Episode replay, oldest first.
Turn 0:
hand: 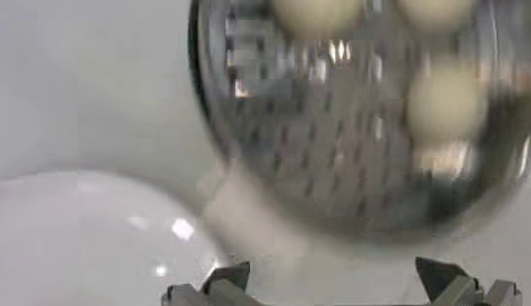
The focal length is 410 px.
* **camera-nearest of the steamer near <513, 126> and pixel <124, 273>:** steamer near <513, 126>
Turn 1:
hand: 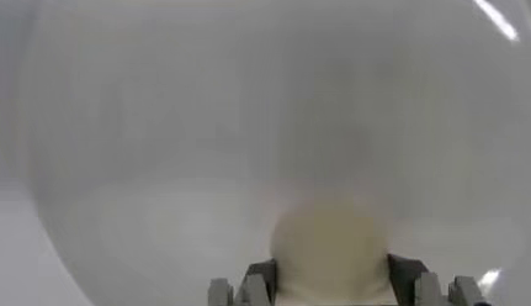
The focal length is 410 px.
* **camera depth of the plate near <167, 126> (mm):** 252
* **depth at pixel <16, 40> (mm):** 250
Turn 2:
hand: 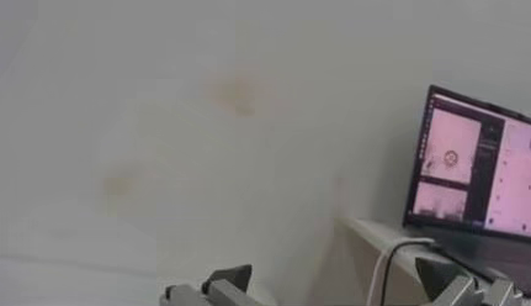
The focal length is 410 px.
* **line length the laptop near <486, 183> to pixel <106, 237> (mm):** 667
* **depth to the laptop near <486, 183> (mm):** 715
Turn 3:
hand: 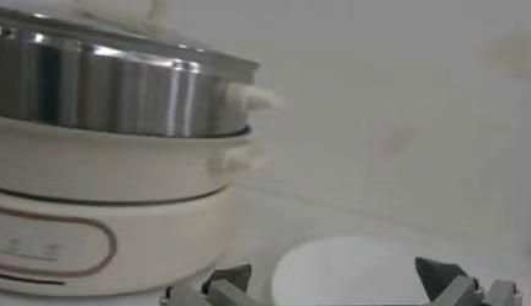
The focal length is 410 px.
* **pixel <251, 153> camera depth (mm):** 406
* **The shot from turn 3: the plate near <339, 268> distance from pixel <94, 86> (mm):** 315
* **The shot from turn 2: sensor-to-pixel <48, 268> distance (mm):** 643
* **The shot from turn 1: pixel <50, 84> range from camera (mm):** 249
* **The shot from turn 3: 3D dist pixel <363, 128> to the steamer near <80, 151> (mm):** 485
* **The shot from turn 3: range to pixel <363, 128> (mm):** 694
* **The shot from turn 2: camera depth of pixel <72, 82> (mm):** 647
